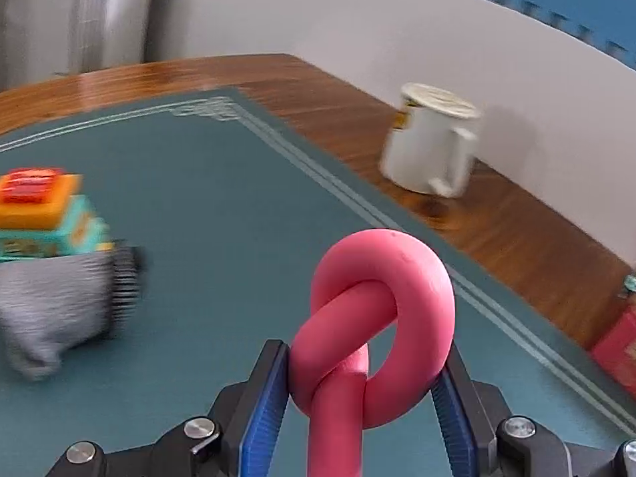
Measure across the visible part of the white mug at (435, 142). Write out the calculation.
True size ≈ 9.4 cm
Endpoints: (391, 129), (475, 155)
Apparent size = √((475 - 391)² + (155 - 129)²) = 88 px
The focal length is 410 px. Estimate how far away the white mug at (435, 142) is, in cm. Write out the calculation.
Depth = focal length · true size / apparent size = 410 · 9.4 / 88 = 43.8 cm
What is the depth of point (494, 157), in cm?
56.5
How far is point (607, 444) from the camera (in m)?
0.226
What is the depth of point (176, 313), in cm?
23.4
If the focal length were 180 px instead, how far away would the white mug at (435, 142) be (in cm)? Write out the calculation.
Depth = focal length · true size / apparent size = 180 · 9.4 / 88 = 19.2 cm
